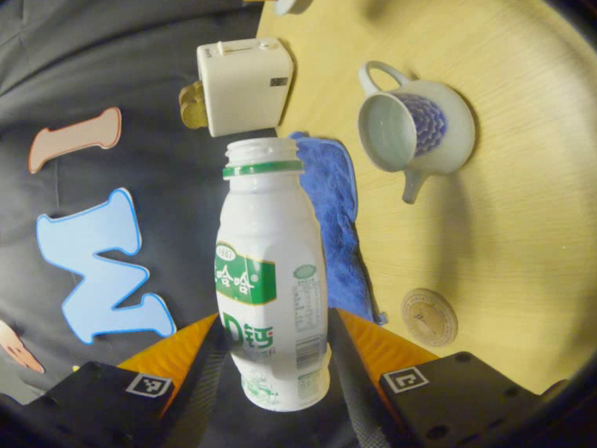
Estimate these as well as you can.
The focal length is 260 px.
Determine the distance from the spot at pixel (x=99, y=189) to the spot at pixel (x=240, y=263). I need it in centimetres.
63.8 cm
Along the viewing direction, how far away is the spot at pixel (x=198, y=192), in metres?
0.575 m
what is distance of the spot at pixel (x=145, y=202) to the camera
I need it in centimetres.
53.4 cm
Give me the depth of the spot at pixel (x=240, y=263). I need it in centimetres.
9.7 cm
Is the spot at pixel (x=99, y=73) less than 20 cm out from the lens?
Nope
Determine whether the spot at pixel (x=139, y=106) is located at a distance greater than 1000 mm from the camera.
Nope
